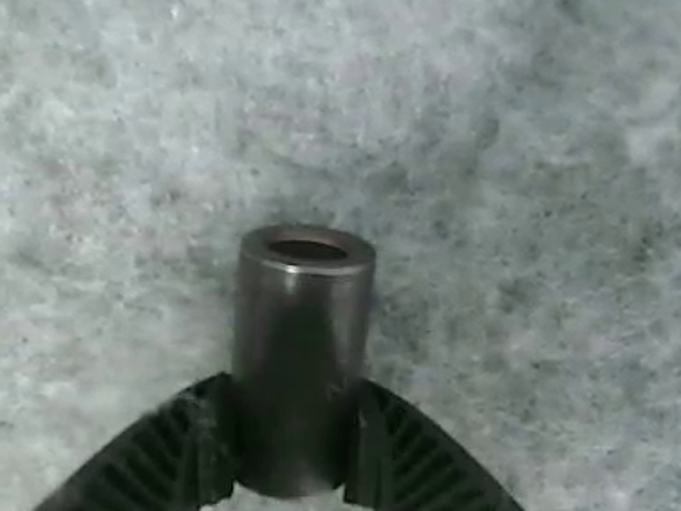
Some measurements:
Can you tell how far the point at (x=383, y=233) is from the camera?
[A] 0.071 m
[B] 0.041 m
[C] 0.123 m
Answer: [C] 0.123 m
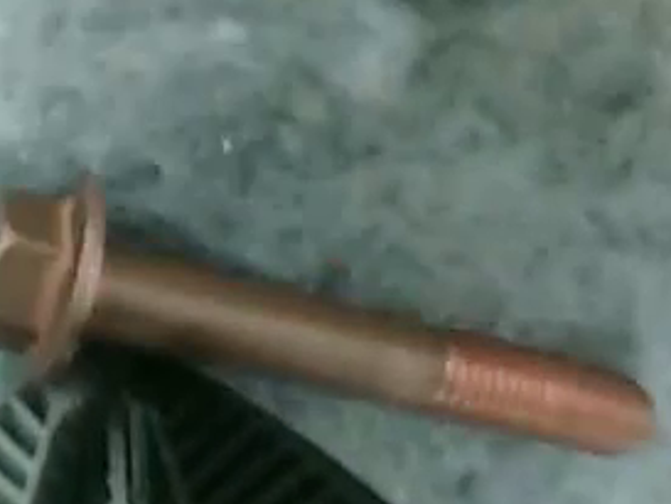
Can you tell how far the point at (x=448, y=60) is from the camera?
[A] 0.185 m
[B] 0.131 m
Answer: [B] 0.131 m
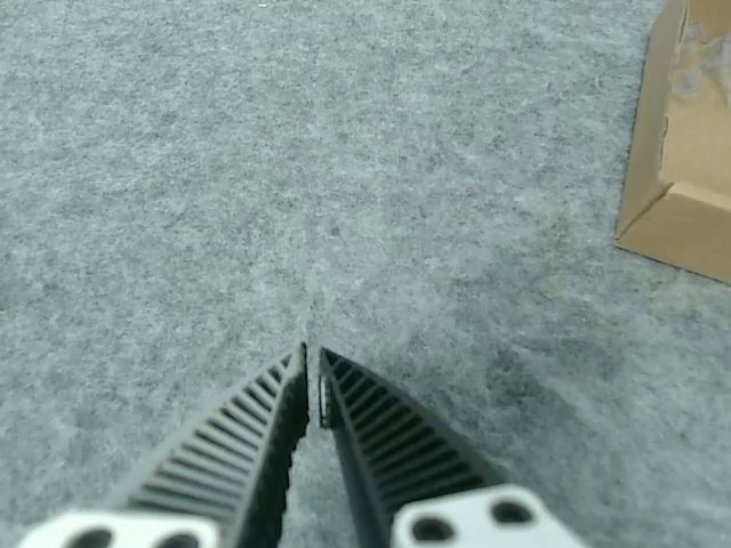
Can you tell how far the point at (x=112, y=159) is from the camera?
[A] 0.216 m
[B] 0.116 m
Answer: [A] 0.216 m
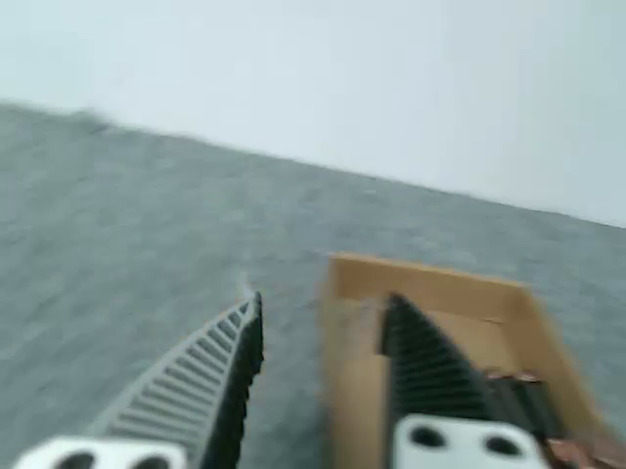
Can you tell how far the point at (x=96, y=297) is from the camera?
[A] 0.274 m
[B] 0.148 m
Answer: [A] 0.274 m
